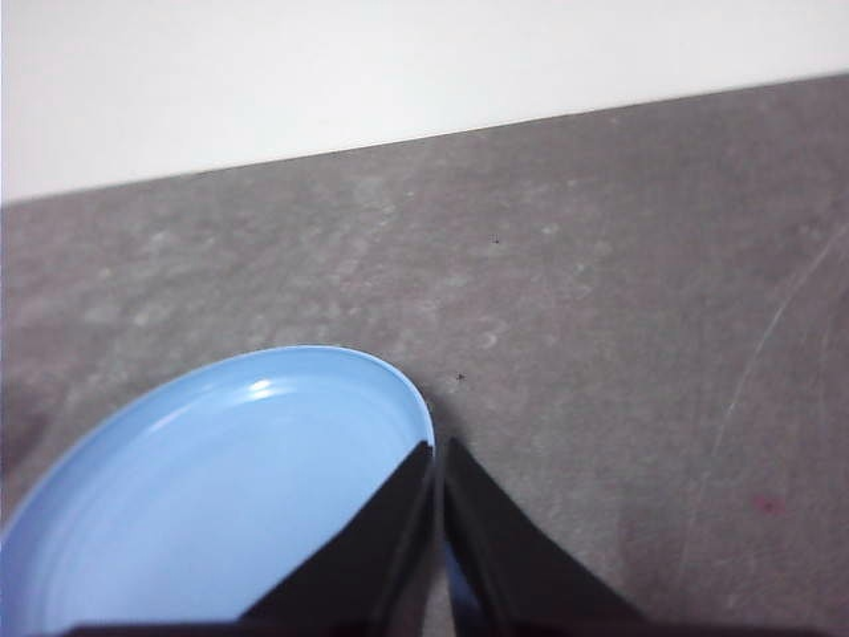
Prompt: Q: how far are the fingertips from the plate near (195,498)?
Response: 8.3 inches.

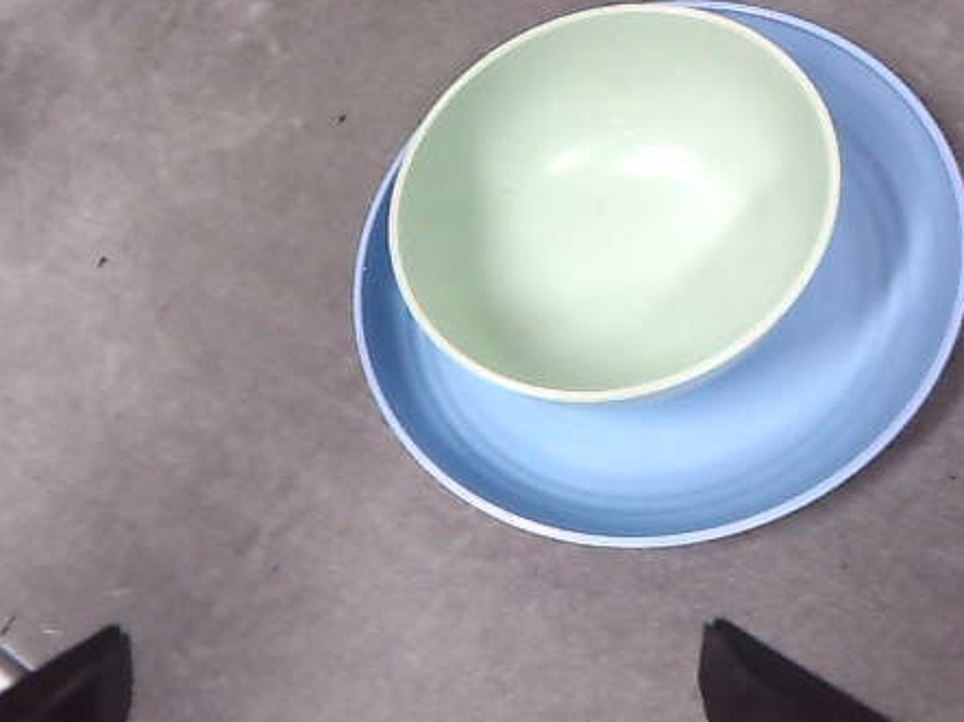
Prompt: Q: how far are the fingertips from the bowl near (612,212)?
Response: 10.6 inches.

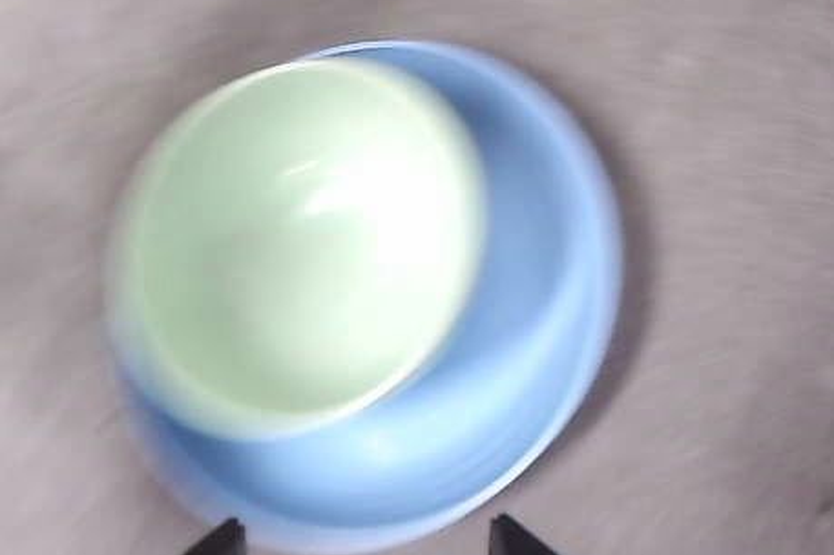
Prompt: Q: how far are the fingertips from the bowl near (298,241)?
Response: 9.3 inches.

